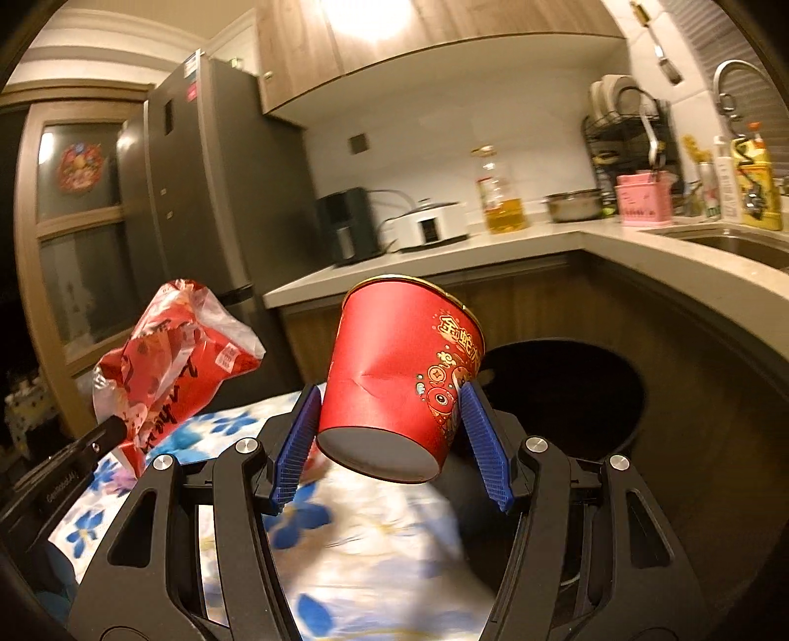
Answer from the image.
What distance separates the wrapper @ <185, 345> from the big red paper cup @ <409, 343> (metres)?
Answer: approx. 0.135 metres
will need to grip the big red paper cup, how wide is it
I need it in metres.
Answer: approx. 0.053 metres
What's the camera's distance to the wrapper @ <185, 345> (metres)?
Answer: approx. 0.149 metres
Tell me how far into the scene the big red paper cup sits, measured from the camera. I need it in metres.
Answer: approx. 0.118 metres
